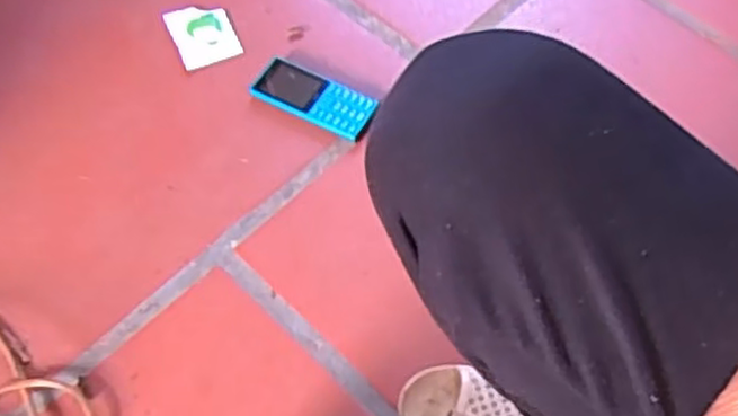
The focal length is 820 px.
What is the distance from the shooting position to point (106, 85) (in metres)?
0.865

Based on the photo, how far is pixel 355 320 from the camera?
2.342 ft

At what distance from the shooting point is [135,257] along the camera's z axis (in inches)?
30.08

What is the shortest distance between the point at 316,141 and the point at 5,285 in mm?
303

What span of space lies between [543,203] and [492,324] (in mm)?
56

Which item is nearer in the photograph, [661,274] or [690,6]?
[661,274]

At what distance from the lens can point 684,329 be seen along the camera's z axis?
327 mm

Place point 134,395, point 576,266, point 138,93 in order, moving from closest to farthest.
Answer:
point 576,266
point 134,395
point 138,93

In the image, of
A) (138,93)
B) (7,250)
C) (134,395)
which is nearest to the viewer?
(134,395)

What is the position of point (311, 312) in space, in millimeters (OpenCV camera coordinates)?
(-50, 92, 723)

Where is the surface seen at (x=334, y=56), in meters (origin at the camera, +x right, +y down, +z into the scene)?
(-0.036, -0.157, 0.862)

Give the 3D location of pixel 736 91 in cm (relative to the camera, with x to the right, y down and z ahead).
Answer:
(37.1, -11.8, 80.0)

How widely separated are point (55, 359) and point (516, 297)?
1.723 feet

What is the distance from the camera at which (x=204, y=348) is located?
71.7cm

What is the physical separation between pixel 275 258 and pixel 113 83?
0.270 meters

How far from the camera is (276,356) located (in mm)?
707

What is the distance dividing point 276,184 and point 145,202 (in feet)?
0.397

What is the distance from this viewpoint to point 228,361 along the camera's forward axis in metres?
0.709

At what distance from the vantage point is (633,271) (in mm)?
314

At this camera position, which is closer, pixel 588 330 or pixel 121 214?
pixel 588 330

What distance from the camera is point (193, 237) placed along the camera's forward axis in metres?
0.770

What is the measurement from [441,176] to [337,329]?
1.399ft

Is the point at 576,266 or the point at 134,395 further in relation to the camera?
the point at 134,395
